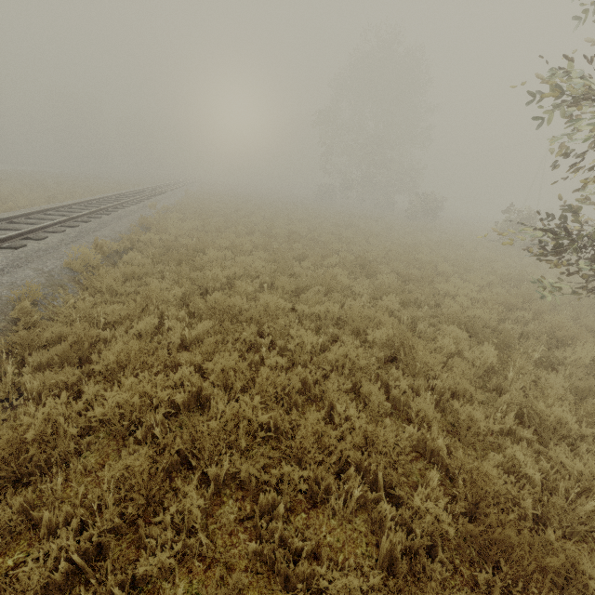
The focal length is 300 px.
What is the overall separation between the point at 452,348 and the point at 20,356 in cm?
732

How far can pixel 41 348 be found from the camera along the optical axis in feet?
15.9

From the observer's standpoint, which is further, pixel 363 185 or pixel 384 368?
pixel 363 185

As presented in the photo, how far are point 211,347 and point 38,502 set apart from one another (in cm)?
254

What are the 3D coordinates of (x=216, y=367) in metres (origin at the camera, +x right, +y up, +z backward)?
(-1.15, -0.99, -4.20)

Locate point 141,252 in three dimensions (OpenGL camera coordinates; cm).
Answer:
(-545, 158, -1041)

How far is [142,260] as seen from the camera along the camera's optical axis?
8.56 metres

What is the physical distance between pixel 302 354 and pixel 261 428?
1.73 m

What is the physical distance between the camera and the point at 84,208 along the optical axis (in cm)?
1412

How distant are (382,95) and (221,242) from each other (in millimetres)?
32180

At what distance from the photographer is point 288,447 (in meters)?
3.78

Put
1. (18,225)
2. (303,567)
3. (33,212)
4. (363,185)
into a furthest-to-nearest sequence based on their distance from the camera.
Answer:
(363,185) → (33,212) → (18,225) → (303,567)

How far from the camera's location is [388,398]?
487 cm

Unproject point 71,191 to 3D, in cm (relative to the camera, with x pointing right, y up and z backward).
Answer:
(-1512, 705, -1988)

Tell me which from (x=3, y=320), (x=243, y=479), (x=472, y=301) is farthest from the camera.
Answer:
(x=472, y=301)

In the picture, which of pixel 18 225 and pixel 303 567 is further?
pixel 18 225

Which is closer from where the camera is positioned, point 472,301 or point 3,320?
point 3,320

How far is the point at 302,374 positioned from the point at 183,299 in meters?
4.02

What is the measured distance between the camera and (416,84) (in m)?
32.2

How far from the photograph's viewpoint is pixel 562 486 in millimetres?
3277
